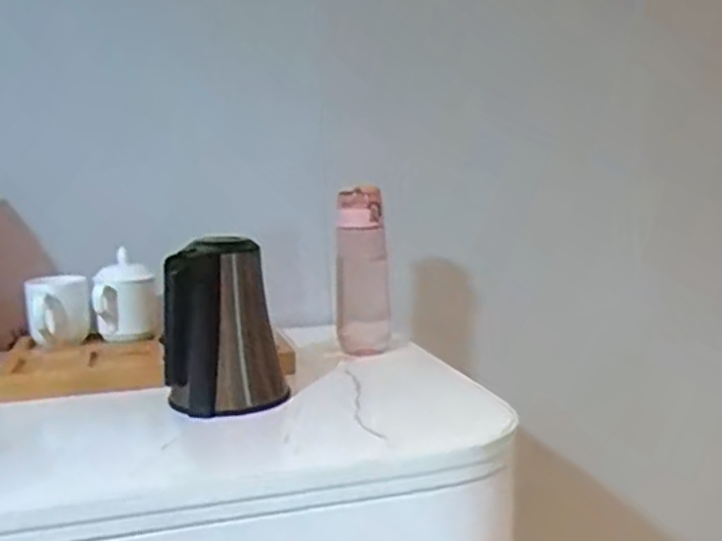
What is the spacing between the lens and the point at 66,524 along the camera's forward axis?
0.624 meters

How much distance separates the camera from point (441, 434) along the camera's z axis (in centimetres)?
75.2

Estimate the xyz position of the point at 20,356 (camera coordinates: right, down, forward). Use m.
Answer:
(-0.433, 0.109, 0.970)

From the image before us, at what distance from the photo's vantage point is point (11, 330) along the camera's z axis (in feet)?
3.437

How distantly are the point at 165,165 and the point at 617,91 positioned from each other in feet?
3.032

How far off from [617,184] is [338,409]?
1.056 meters

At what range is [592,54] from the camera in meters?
1.561

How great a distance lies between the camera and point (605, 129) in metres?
1.606

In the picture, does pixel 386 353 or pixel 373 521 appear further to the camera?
pixel 386 353

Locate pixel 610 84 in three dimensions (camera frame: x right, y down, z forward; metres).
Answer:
(0.512, -0.382, 1.565)

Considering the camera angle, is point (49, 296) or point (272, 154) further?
point (272, 154)

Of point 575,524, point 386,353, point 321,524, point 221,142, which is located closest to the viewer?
point 321,524

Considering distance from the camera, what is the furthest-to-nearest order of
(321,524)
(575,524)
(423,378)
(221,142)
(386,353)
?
(575,524) > (221,142) > (386,353) > (423,378) > (321,524)

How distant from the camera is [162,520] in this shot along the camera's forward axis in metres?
0.654

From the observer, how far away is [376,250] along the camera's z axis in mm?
1078

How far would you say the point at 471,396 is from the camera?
82.9 centimetres

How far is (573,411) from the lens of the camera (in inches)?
65.73

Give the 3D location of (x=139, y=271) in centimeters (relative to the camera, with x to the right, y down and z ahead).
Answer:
(-29.7, 0.1, 102.5)

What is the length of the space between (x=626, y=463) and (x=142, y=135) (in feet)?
3.962

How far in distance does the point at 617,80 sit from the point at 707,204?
0.330m

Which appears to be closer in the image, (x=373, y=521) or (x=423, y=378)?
(x=373, y=521)

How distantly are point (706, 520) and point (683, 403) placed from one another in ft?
0.821

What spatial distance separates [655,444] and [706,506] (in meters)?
0.165
